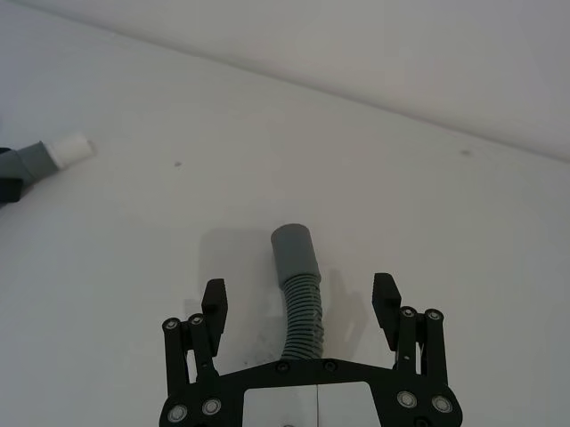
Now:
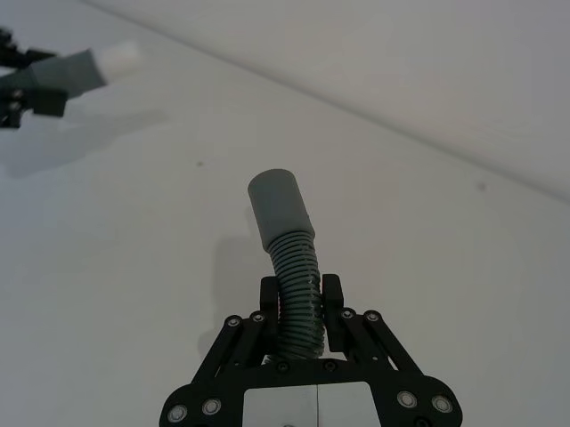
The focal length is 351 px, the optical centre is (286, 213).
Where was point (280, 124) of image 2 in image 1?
[257, 112]
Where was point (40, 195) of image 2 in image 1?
[9, 221]
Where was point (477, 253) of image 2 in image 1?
[475, 220]
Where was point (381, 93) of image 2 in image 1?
[357, 67]
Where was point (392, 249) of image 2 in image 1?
[390, 227]
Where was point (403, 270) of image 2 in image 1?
[404, 248]
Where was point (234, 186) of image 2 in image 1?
[218, 183]
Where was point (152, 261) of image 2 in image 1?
[143, 276]
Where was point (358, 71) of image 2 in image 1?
[330, 47]
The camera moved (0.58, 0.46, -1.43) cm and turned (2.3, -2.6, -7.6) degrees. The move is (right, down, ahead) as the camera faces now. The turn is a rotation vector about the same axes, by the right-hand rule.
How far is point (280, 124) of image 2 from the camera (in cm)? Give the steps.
Same point in image 1: (257, 112)
Lens distortion: small
Corrected for the turn = (257, 112) rotated by (-2.3, 2.6, 7.6) degrees = (286, 125)
Disparity in x = 286 - 280 = 6 px, too small to triangulate
Depth by eye ≈ 37.2 cm
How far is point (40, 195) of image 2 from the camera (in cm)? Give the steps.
Same point in image 1: (9, 221)
Lens distortion: small
Corrected for the turn = (9, 221) rotated by (-2.3, 2.6, 7.6) degrees = (34, 200)
Disparity in x = 34 - 40 = -6 px, too small to triangulate
Depth by eye ≈ 29.2 cm
